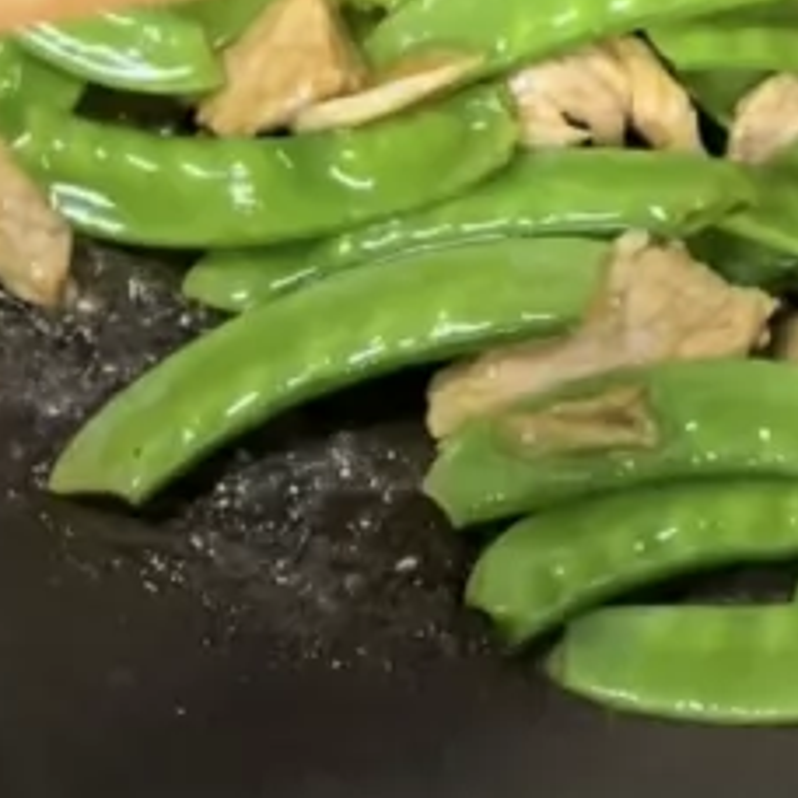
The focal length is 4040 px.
In this picture, how far from the camera is the green snow pea at (740,530)? Write numbers in words.
Answer: Fifty-seven centimetres
Camera-to-cooked pork slice at (610,334) range? Write numbers in words.
Answer: Fifty-nine centimetres
What is the distance between the camera and the spot at (36,355)? Write numbers in words.
Answer: Sixty centimetres
What's the distance to the spot at (463,96) from the camera position? Write numbers in words.
Answer: Sixty-three centimetres
